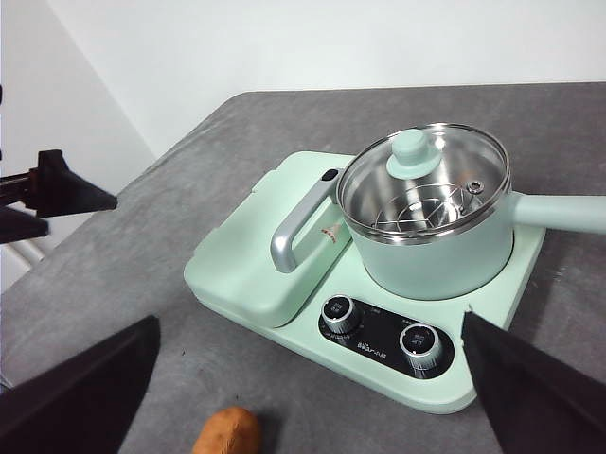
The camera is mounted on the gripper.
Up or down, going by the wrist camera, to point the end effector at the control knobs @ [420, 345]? down
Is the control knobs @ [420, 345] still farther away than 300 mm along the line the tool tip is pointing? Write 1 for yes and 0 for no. 0
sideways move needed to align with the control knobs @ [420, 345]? 92 mm right
